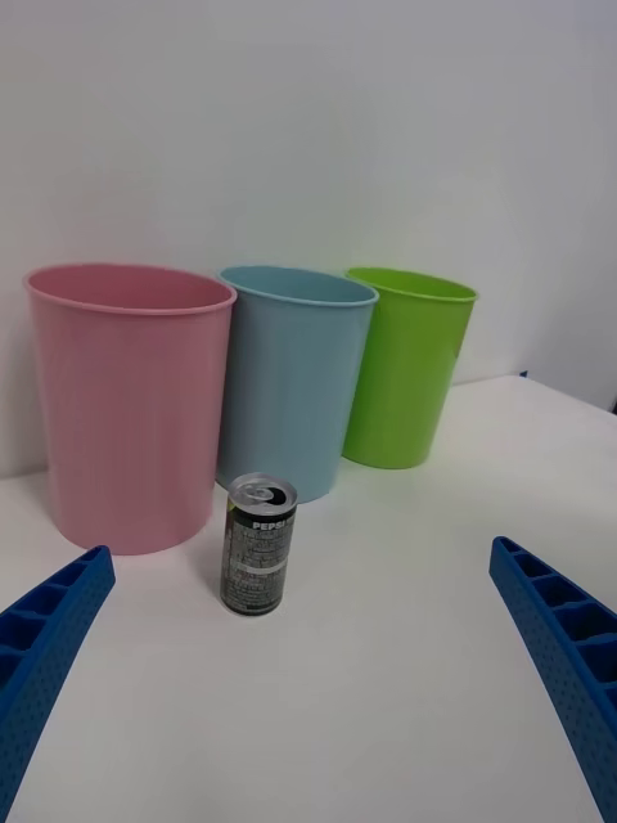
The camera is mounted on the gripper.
> How long is the small dark aluminum can located at <259, 545>, measured along its longest visible side? (Unit: cm)
10.9
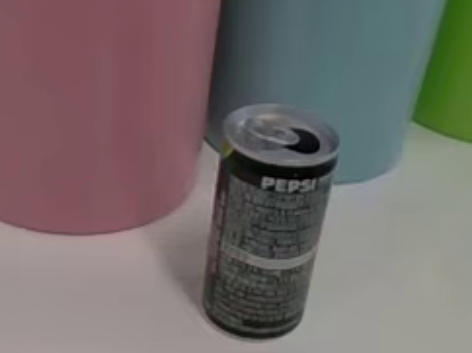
> How long is the can located at <274, 221>, measured along its longest visible side? (Unit: cm)
11.0
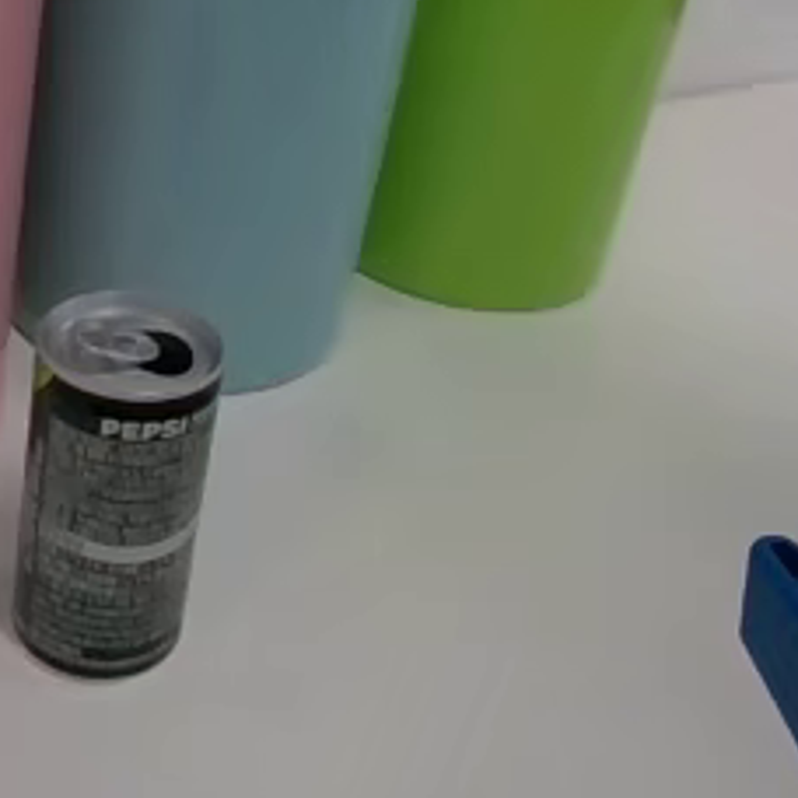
> How long is the dark metal can located at <120, 484>, measured along its longest visible side? (Unit: cm)
11.1
